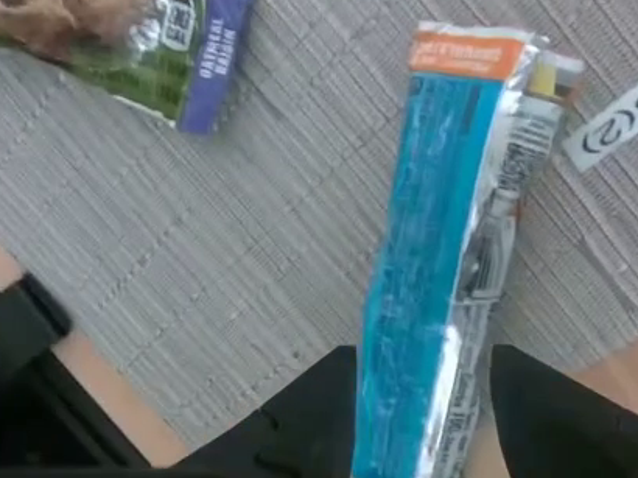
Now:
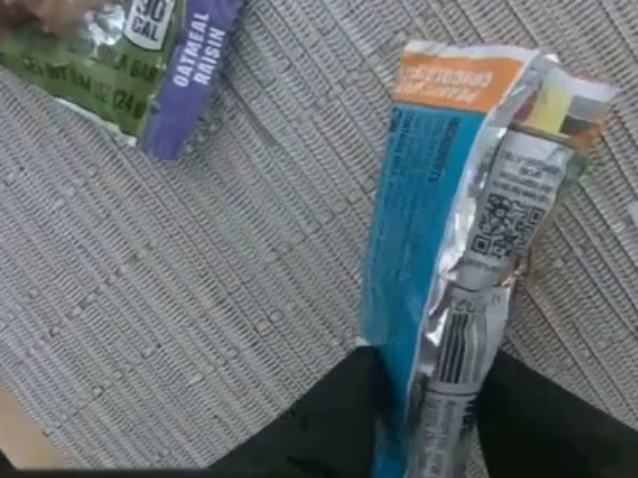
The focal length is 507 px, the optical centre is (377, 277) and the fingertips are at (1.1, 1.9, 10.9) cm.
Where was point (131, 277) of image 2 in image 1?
[178, 236]
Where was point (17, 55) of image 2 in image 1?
[85, 65]
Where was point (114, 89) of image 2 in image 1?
[156, 84]
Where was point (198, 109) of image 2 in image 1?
[220, 95]
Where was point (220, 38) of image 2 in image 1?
[232, 37]
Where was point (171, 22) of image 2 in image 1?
[195, 28]
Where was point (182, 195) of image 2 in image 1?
[213, 165]
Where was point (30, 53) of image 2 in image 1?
[93, 63]
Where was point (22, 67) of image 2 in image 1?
[88, 74]
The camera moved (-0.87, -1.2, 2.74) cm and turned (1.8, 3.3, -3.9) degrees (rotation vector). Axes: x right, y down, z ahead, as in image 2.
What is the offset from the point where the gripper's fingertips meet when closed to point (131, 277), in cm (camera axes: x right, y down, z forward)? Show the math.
Match in image 1: (178, 236)
Lens distortion: small
With the camera's turn undone = (178, 236) rotated by (-1.8, -3.3, 3.9) degrees = (147, 236)
Parallax in y = 236 - 277 = -41 px
Pixels from centre = 236 - 277 = -41 px
Depth = (focal length * move down - pixels from centre * move ahead) / parallax = (507 * (-1.2) - (-41) * 2.74) / (-41) = (-608.4 - (-112.34)) / (-41) = -496.06 / (-41) = 12.1 cm
Right of the camera = (x - centre x) * depth / focal length = (131 - 377) * 12.1 / 507 = -5.9 cm
Down from the camera = (y - centre y) * depth / focal length = (277 - 277) * 12.1 / 507 = 0.0 cm
From the fingertips = (right, down, depth) - fingertips = (-5.9, 0.0, 12.1) - (1.1, 1.9, 10.9) = (-7.0, -1.9, 1.2) cm
Is that point where the fingertips would close? no
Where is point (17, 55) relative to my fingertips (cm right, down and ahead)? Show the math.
Match in image 1: (85, 65)
Lens distortion: small
With the camera's turn undone = (85, 65) rotated by (-1.8, -3.3, 3.9) degrees = (64, 56)
Parallax in x = 64 - 17 = 47 px
Pixels from centre = 64 - 377 = -313 px
Depth = (focal length * move right - pixels from centre * move ahead) / parallax = (507 * (-0.87) - (-313) * 2.74) / 47 = (-441.09 - (-857.62)) / 47 = 416.53 / 47 = 8.9 cm
Right of the camera = (x - centre x) * depth / focal length = (17 - 377) * 8.9 / 507 = -6.3 cm
Down from the camera = (y - centre y) * depth / focal length = (55 - 277) * 8.9 / 507 = -3.9 cm
From the fingertips = (right, down, depth) - fingertips = (-6.3, -3.9, 8.9) - (1.1, 1.9, 10.9) = (-7.4, -5.8, -2.0) cm
Is that point where the fingertips would close? no
